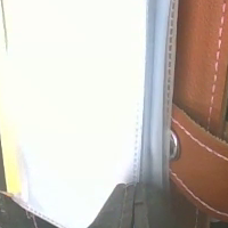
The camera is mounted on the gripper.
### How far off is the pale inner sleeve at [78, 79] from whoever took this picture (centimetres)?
14.2 cm

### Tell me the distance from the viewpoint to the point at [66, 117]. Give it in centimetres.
15.1 cm

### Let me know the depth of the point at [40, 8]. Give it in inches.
5.6 in

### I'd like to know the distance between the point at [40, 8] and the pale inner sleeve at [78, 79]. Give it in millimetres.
23 mm

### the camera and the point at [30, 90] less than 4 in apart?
no

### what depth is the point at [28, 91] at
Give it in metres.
0.159 m

